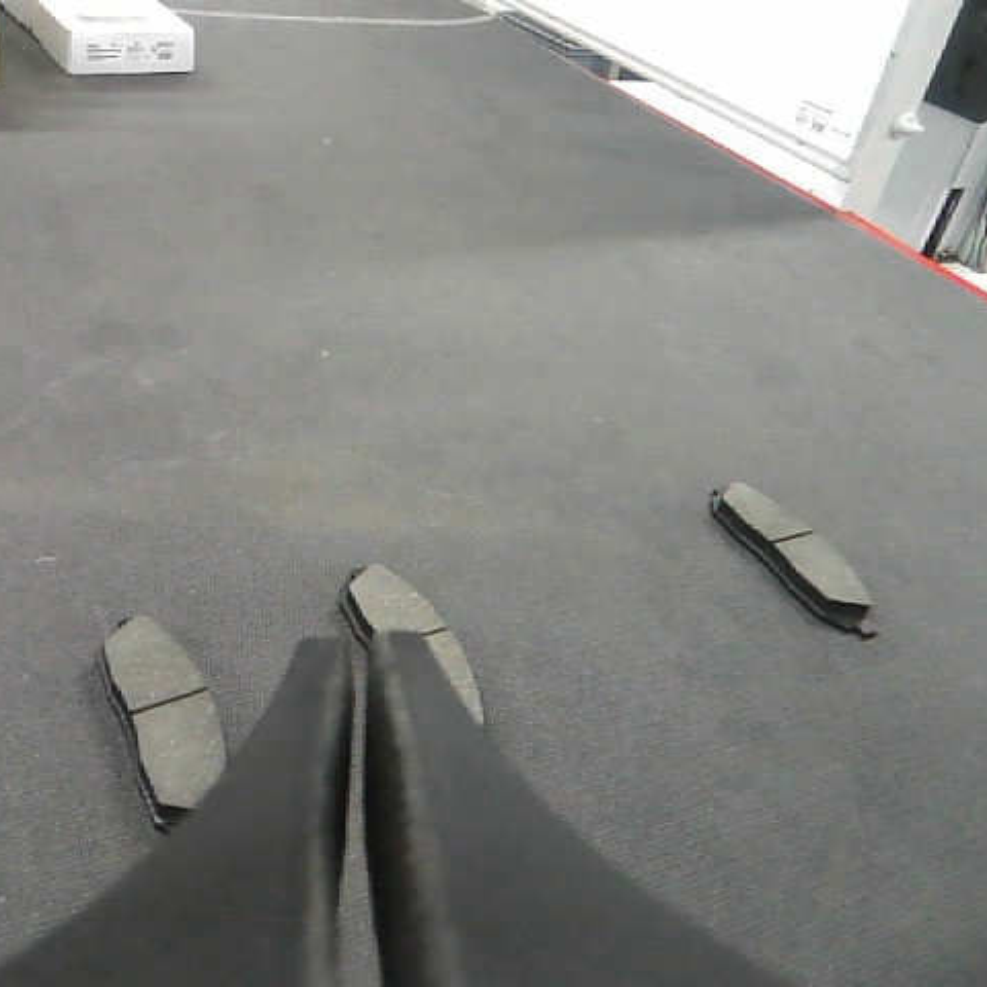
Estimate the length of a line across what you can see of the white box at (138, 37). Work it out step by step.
Real span ≈ 16.9 cm
Endpoints: (38, 37), (194, 37)
Span in the image = 194 − 38 = 156 px
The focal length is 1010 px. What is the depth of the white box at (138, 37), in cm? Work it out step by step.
Distance = focal length × real span / span in the image = 1010 × 16.9 / 156 = 109.4 cm
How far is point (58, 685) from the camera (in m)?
0.418
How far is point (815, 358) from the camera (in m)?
0.751
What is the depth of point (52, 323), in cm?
65.0
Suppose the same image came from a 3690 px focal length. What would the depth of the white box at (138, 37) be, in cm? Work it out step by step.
Distance = focal length × real span / span in the image = 3690 × 16.9 / 156 = 399.7 cm
